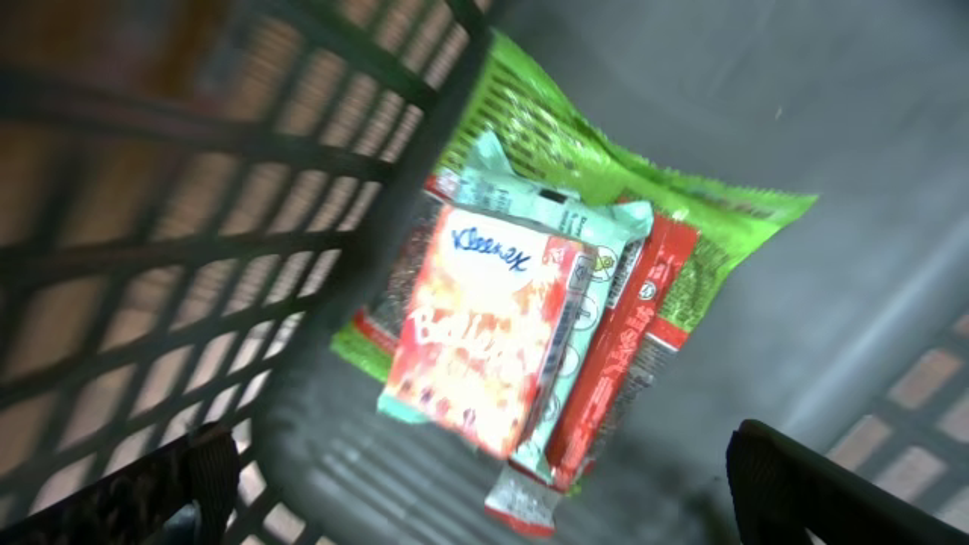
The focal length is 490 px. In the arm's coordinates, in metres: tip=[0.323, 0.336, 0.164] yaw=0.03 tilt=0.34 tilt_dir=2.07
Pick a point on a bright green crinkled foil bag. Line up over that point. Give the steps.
Bright green crinkled foil bag: pixel (563, 153)
Where the gripper would land: (515, 345)
Gap right in the image: about 0.013 m
Gap up in the image: about 0.066 m
Image right, in the arm's axes = (cos(yaw), sin(yaw)) = (cos(0.03), sin(0.03)) = (1.000, 0.030)
Image up, in the arm's axes = (-sin(yaw), cos(yaw)) = (-0.030, 1.000)
Move = gap right * image right + gap up * image up = 0.013 * (1.000, 0.030) + 0.066 * (-0.030, 1.000) = (0.011, 0.066) m
Goal = tip + move = (0.323, 0.336) + (0.011, 0.066) = (0.334, 0.402) m
Distance to move = sqrt(0.011^2 + 0.066^2) = 0.067 m
Lined up to begin with (within 0.02 m)? 0.067 >= 0.02, so no
